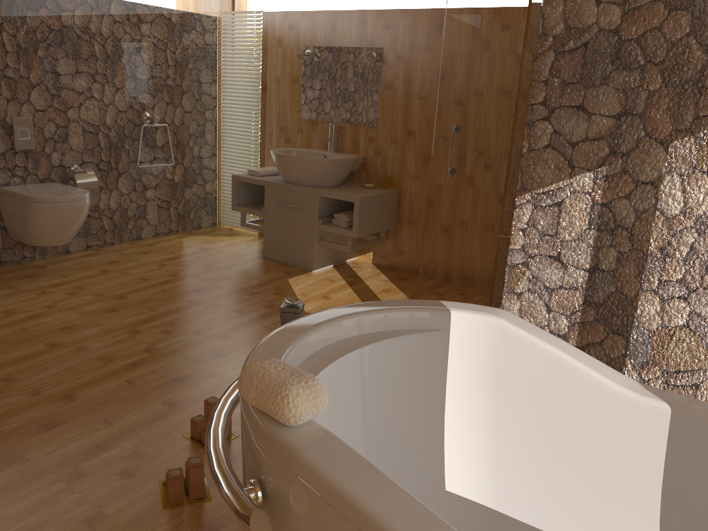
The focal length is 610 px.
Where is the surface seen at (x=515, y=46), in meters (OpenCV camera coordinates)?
(0.84, -1.14, 3.18)

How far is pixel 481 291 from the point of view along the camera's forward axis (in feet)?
11.6

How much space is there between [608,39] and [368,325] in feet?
4.86

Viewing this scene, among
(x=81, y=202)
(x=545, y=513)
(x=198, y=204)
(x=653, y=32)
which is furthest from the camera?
(x=198, y=204)

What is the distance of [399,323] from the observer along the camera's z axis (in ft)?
5.18

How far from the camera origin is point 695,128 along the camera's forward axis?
212cm

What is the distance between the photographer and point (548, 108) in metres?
2.39

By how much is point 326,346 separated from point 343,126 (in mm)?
3230

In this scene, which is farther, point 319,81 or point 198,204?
point 198,204

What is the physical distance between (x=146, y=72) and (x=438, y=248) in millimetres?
2602

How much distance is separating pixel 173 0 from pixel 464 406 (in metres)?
4.06

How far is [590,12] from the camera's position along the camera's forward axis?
2.24 m

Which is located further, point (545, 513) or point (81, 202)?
point (81, 202)

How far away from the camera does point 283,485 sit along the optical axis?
980 mm

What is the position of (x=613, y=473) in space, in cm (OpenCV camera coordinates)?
(61, 49, 145)

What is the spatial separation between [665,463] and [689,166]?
1.20 m

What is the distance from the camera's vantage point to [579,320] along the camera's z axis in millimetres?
2481

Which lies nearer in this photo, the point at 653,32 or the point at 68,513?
the point at 68,513

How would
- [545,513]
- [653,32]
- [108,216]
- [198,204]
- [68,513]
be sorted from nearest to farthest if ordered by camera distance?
[545,513] → [68,513] → [653,32] → [108,216] → [198,204]

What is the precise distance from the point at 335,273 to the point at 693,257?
7.99 feet

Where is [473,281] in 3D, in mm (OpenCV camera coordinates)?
(688, 93, 3516)

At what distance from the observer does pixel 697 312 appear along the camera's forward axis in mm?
2230

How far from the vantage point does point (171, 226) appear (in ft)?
16.2
